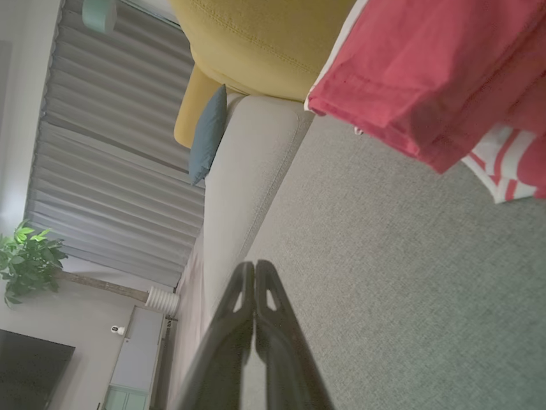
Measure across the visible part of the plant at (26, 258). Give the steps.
Real span: about 69.3 cm
Opposite edges: (16, 229), (37, 290)
Span in pixels = sqrt((37 - 16)^2 + (290 - 229)^2) = 65 px
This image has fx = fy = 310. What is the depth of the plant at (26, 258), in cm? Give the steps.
Depth = focal length * real span / span in pixels = 310 * 69.3 / 65 = 330.5 cm
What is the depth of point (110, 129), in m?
3.55
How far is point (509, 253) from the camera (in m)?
0.13
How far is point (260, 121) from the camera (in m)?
0.87
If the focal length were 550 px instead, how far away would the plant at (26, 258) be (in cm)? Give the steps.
Depth = focal length * real span / span in pixels = 550 * 69.3 / 65 = 586.4 cm
